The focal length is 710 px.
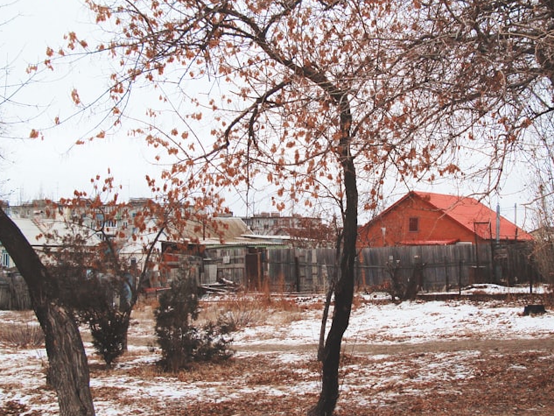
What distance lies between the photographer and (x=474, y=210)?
36.4m

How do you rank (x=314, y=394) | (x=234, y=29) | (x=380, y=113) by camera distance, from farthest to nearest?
(x=314, y=394), (x=234, y=29), (x=380, y=113)

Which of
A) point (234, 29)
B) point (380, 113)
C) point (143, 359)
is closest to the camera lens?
point (380, 113)

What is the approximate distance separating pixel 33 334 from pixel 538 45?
16103 millimetres

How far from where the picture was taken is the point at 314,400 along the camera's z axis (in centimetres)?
999

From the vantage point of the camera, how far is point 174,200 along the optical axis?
836 cm

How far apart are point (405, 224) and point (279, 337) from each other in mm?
22387

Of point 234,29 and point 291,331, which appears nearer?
point 234,29

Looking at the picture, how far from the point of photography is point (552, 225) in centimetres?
1940

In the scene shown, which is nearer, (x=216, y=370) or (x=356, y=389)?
(x=356, y=389)

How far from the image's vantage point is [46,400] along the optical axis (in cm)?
1072

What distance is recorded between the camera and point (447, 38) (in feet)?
18.3

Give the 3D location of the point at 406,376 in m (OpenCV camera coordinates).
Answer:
(2.09, 2.71, 11.29)

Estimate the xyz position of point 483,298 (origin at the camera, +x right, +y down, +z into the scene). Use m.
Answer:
(6.40, 2.79, 21.65)

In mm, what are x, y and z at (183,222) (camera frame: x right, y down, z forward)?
(-1104, 179, 8522)

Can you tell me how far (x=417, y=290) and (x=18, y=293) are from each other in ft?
55.0

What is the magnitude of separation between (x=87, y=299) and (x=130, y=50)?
24.7 feet

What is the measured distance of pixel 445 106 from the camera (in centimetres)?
571

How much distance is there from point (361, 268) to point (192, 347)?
1489 cm

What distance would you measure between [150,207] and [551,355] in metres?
7.33

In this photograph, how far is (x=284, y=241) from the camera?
144 ft

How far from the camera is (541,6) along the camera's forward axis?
19.5 feet
